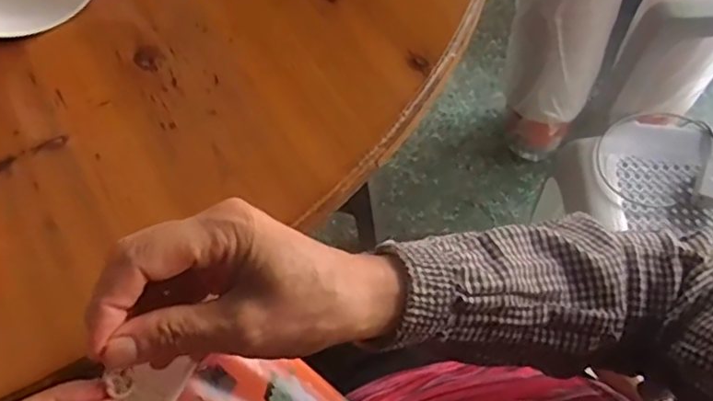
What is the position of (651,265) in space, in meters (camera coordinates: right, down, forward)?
(0.167, 0.036, 0.339)

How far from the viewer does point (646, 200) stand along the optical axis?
0.84 m

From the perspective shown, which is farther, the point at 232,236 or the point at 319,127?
the point at 319,127

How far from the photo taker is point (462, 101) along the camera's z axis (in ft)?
4.81

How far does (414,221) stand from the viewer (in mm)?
1322

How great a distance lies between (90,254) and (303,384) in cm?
20.7

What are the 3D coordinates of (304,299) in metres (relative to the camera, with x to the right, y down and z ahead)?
(-0.021, 0.041, 0.254)

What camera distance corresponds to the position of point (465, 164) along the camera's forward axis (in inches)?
54.30

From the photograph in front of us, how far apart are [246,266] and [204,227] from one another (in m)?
0.02

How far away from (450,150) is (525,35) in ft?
1.22

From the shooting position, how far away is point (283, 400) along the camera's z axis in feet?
1.09

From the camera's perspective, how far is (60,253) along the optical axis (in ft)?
1.52

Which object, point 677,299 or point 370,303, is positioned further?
point 677,299

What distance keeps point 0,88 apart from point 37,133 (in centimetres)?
7.6

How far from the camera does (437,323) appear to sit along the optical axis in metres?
0.29

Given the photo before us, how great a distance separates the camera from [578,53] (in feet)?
3.55

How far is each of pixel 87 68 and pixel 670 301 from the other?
0.50 m

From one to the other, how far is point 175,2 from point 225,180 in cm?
21.8

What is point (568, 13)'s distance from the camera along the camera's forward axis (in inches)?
39.36

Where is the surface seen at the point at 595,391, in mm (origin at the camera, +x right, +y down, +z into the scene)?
(161, 128, 408)

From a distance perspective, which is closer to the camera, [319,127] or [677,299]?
[677,299]

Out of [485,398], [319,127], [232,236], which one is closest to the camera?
[232,236]

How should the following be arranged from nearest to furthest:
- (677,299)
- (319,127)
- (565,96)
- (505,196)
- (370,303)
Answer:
(370,303) < (677,299) < (319,127) < (565,96) < (505,196)
